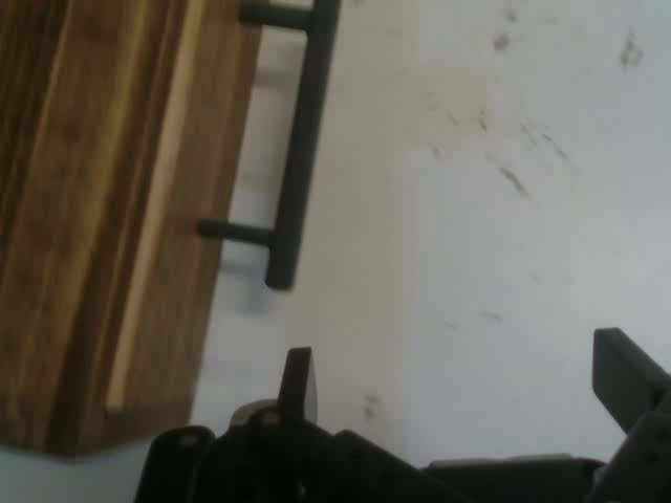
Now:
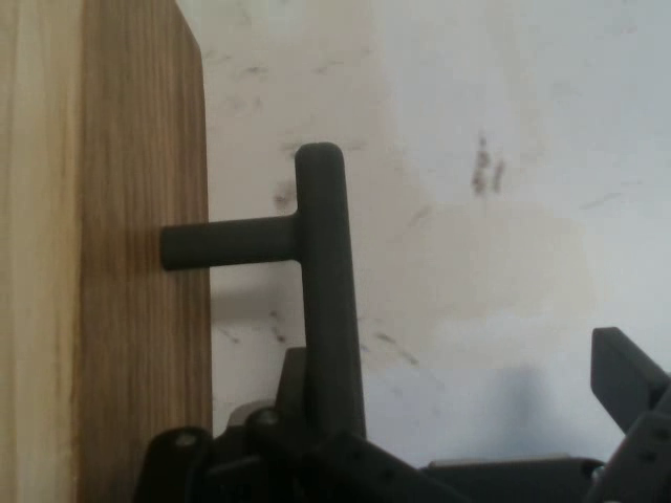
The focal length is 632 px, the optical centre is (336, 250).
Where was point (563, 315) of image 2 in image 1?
[656, 141]
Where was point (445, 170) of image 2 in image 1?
[604, 40]
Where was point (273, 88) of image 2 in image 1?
out of view
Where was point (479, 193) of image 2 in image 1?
[623, 59]
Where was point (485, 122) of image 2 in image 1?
[637, 17]
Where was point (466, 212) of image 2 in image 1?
[611, 68]
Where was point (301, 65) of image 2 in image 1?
out of view
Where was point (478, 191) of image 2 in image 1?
[622, 58]
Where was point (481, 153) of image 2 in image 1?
[630, 35]
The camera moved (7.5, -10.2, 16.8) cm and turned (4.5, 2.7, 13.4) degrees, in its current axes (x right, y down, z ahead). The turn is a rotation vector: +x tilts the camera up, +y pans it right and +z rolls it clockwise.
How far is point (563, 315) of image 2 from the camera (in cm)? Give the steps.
In image 1: (656, 141)
Lens distortion: small
Corrected for the turn = (656, 141) rotated by (-4.5, -2.7, -13.4) degrees = (589, 128)
Shift in y = 128 - 315 = -187 px
Pixels from centre = 128 - 250 = -122 px
Depth = (focal length · move down - pixels from centre · move ahead) / shift = (632 · (-10.2) - (-122) · 16.8) / (-187) = (-6446.4 - (-2049.6)) / (-187) = -4396.8 / (-187) = 23.5 cm
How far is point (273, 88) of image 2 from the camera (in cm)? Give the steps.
In image 1: out of view, so can't triangulate
Depth by eye ≈ 26.9 cm
